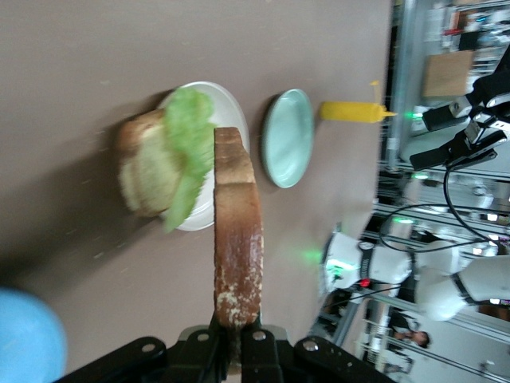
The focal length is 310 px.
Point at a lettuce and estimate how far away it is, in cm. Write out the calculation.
Location: (190, 108)
Edge pixels: (189, 88), (190, 212)
Apparent size = √((190 − 189)² + (212 − 88)²) = 124 px
True size ≈ 14.2 cm
Depth = focal length × true size ÷ apparent size = 310 × 14.2 ÷ 124 = 35.5 cm
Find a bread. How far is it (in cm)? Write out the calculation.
Location: (237, 215)
Edge pixels: (215, 229), (261, 229)
Apparent size = 261 − 215 = 46 px
True size ≈ 1.7 cm
Depth = focal length × true size ÷ apparent size = 310 × 1.7 ÷ 46 = 11.5 cm
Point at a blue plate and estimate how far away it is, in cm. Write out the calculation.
Location: (288, 135)
Edge pixels: (282, 186), (293, 89)
Apparent size = √((293 − 282)² + (186 − 89)²) = 98 px
True size ≈ 20.0 cm
Depth = focal length × true size ÷ apparent size = 310 × 20.0 ÷ 98 = 63.3 cm
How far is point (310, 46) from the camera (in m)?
0.702
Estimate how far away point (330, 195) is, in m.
1.015
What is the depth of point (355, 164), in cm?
122.6
